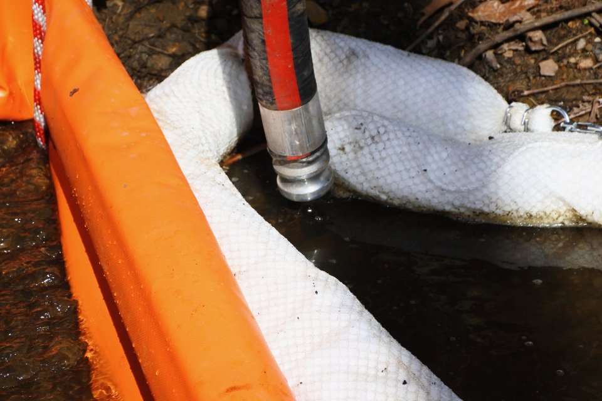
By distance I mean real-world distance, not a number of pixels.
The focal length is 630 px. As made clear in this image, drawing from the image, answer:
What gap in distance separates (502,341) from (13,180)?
5.55 ft

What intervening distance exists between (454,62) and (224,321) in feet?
5.02

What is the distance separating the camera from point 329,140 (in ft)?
6.96

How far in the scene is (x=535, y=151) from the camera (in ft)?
6.36

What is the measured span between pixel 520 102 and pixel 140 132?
1.42m

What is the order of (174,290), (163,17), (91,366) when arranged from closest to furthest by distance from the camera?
(174,290) → (91,366) → (163,17)

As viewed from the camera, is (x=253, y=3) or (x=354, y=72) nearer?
(x=253, y=3)

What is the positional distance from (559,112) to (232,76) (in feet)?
3.79

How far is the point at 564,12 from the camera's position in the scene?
2428mm

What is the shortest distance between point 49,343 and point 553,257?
1507 millimetres

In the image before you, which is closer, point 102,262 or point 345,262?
point 102,262

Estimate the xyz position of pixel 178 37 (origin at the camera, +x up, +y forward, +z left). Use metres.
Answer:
(0.69, 2.64, 0.52)

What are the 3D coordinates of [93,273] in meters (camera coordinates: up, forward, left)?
(-0.22, 1.86, 0.61)

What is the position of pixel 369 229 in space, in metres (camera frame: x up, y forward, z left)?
(-0.10, 2.09, -0.23)

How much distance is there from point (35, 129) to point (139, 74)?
1.62 ft

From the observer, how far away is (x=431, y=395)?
1.42 meters

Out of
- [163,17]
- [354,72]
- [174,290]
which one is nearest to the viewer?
[174,290]

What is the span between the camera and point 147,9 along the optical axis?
2.68 metres

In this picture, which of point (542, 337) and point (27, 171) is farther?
point (27, 171)

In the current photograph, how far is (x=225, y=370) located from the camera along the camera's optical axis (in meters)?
1.29

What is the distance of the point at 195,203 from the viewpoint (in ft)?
5.36

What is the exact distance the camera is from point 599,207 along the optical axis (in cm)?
192

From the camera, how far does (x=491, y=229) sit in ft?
6.67
